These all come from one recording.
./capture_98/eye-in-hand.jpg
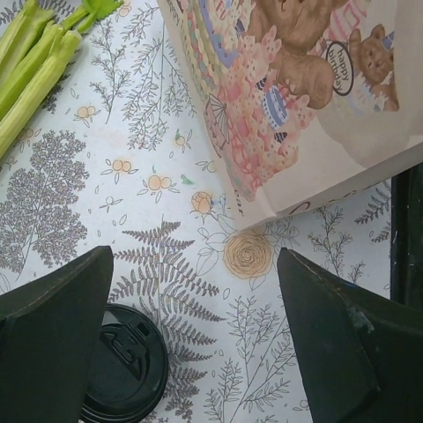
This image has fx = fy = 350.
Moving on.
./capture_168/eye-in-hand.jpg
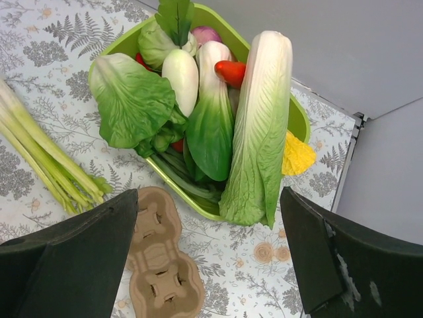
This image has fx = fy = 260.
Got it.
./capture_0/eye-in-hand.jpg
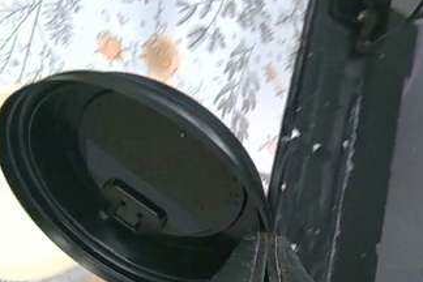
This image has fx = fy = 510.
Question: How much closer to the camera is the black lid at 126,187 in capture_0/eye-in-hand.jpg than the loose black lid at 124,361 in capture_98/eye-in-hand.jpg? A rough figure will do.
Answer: 10 centimeters.

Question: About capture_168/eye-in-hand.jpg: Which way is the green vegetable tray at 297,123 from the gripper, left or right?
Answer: Right.

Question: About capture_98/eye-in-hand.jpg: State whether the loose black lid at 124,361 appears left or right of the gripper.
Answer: Left.

